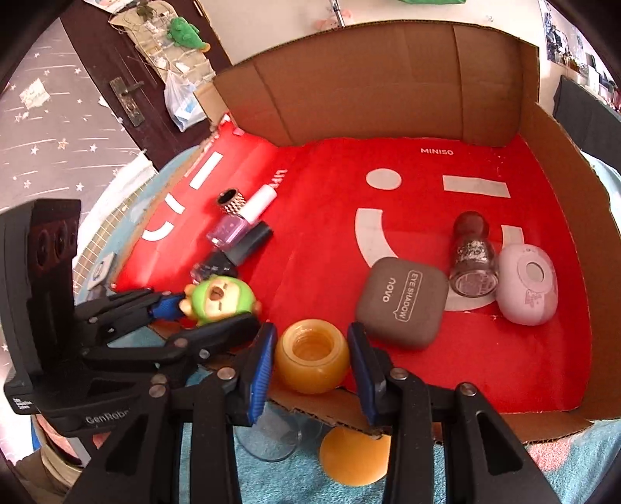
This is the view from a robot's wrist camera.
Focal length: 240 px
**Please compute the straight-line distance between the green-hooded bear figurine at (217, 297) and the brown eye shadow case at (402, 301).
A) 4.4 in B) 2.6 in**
A) 4.4 in

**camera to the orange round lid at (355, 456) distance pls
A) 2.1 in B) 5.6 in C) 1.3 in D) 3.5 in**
D) 3.5 in

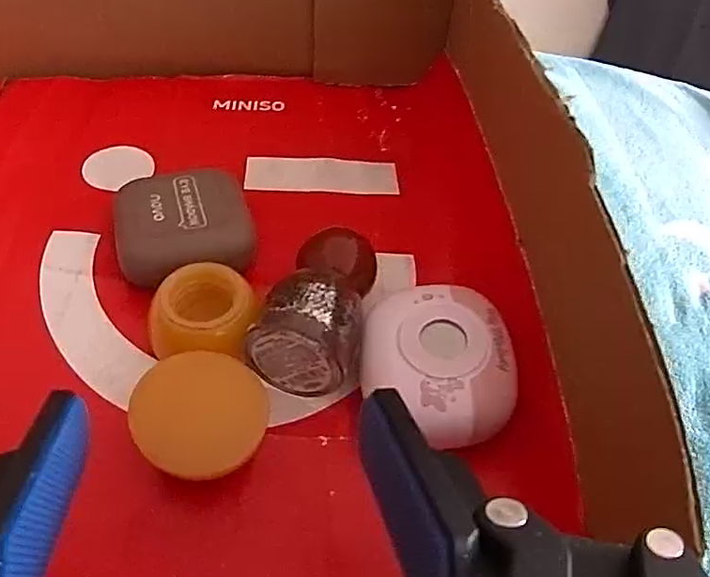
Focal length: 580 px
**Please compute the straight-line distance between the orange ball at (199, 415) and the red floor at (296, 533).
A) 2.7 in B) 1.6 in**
B) 1.6 in

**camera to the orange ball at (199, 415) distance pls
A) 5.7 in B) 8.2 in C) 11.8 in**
A) 5.7 in

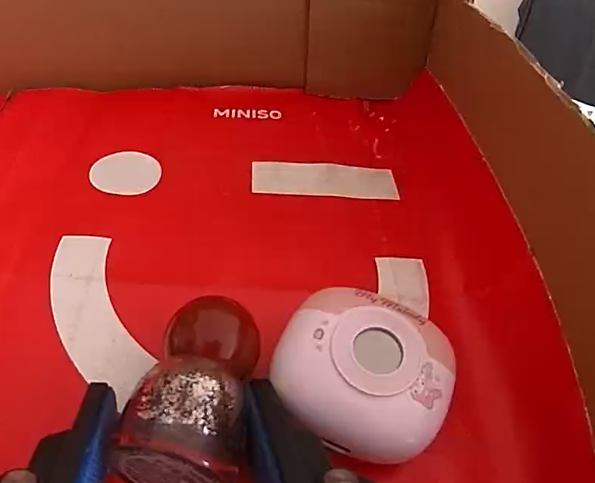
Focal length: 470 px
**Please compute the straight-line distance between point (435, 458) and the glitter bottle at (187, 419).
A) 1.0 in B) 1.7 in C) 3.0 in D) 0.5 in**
C) 3.0 in

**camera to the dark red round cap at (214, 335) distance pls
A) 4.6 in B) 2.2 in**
A) 4.6 in

